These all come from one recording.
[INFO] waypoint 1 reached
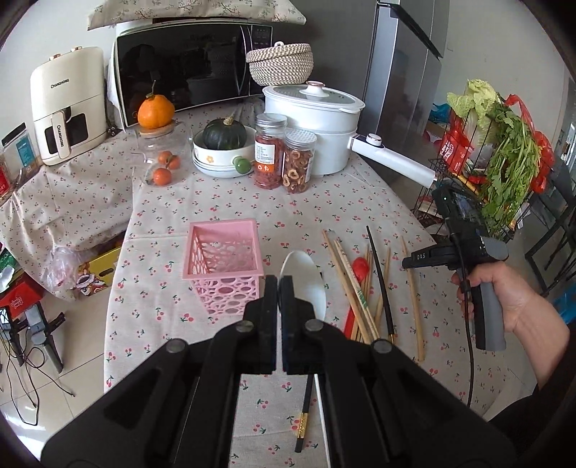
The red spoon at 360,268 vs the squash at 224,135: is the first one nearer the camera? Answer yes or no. Yes.
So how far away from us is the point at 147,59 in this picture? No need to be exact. 33 centimetres.
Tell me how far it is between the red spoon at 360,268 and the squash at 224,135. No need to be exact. 36 centimetres.
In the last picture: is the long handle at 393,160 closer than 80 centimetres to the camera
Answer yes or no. Yes.
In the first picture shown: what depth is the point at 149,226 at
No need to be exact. 35 centimetres.
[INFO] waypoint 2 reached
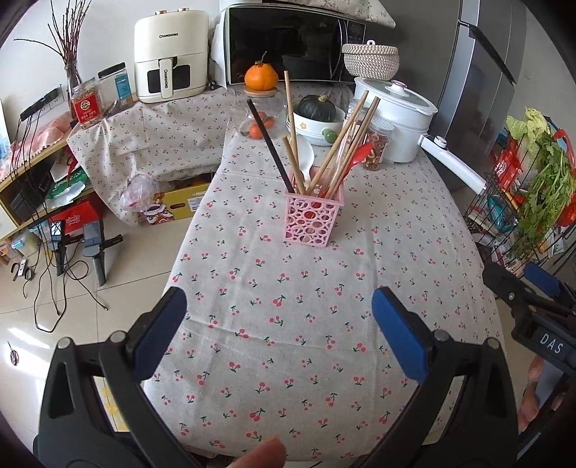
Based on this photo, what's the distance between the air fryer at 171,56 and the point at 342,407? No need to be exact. 81 centimetres.
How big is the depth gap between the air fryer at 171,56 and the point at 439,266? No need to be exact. 10 centimetres.
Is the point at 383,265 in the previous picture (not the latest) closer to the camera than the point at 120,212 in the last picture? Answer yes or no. Yes.
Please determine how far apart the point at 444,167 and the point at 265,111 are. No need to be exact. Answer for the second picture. 74 centimetres.
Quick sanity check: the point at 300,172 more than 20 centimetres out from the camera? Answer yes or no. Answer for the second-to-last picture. Yes.
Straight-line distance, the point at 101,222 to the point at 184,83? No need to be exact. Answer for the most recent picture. 52 centimetres.
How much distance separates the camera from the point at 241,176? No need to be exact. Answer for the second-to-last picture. 48 centimetres.
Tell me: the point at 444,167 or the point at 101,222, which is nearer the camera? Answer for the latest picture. The point at 101,222.
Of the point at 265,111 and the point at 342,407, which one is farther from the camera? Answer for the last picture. The point at 265,111.
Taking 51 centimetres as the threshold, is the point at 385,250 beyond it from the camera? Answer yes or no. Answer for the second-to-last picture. No.
